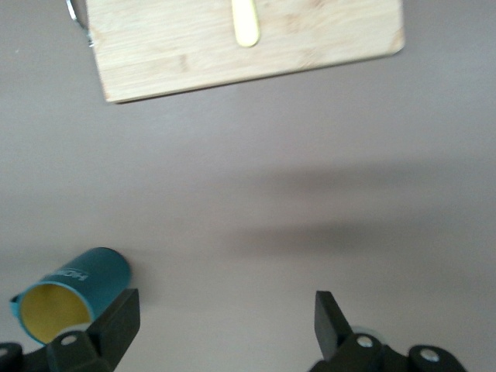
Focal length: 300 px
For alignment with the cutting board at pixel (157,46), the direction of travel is left.
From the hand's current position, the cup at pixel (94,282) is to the left.
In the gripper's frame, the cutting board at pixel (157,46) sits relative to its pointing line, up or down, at nineteen centimetres up.
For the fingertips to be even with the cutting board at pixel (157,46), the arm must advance nineteen centimetres.
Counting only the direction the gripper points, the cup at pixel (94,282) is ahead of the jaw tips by sixteen centimetres.
